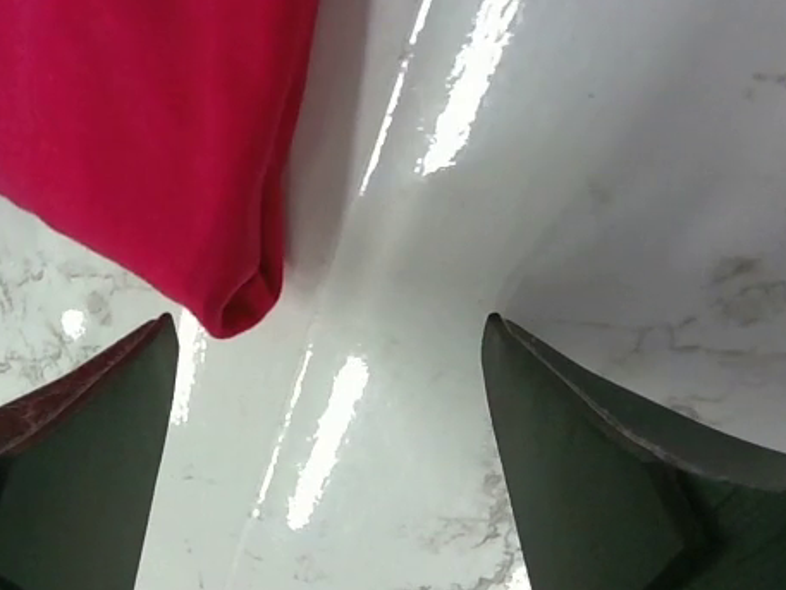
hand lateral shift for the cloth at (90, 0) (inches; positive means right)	-2.1
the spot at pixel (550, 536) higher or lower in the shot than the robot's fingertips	lower
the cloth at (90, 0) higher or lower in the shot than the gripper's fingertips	higher
